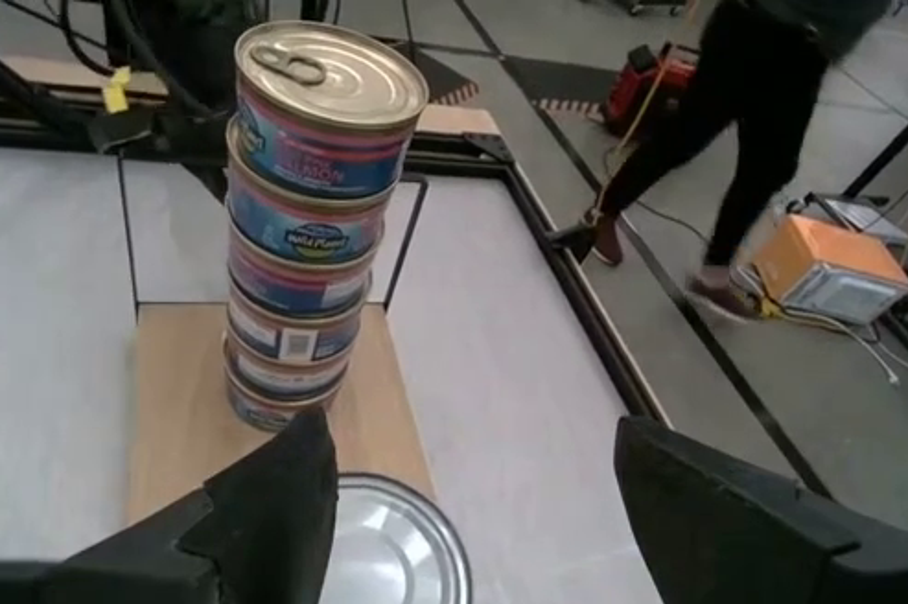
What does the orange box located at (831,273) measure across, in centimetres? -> about 36.9 centimetres
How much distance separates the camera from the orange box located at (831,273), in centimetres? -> about 224.5 centimetres
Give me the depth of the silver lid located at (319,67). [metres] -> about 0.274 metres
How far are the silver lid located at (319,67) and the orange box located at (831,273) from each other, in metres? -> about 2.533 metres
